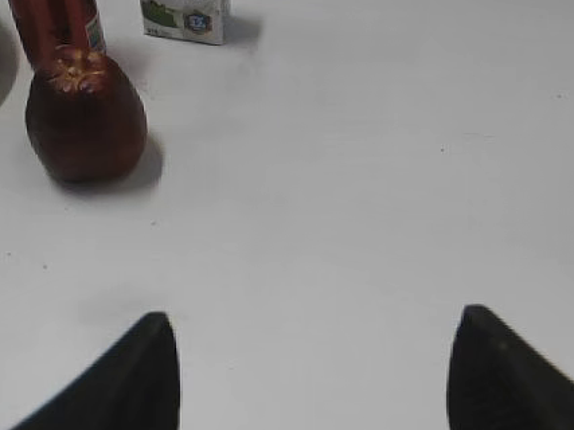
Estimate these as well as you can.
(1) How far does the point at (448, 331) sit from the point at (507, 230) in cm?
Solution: Around 8.6 cm
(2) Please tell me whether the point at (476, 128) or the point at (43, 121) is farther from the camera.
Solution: The point at (476, 128)
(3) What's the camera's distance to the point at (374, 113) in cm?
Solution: Around 49.8 cm
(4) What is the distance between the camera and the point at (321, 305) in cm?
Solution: Around 39.1 cm
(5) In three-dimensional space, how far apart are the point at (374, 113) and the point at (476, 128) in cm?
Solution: Around 7.7 cm
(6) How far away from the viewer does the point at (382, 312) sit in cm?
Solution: Around 38.6 cm
